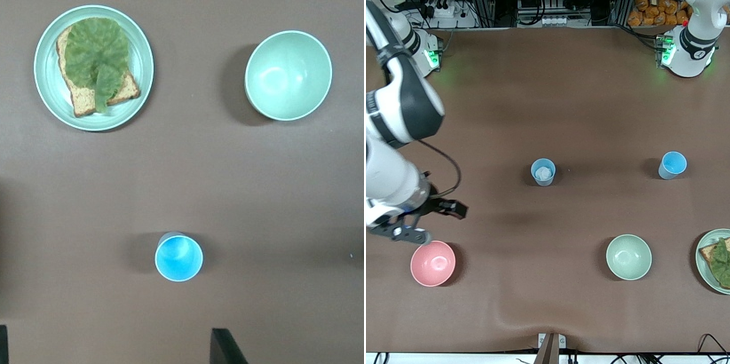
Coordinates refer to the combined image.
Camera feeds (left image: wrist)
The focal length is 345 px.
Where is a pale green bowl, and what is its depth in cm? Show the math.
Pixel: (288, 75)
Edges: (288, 31), (288, 120)
Span in the image = 120 - 31 = 89 px
True span ≈ 13.6 cm
Depth = focal length · true span / span in the image = 345 · 13.6 / 89 = 52.7 cm
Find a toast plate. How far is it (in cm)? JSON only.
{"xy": [94, 69], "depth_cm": 56.0}
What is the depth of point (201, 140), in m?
0.608
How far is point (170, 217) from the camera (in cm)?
63.1
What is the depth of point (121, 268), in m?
0.649
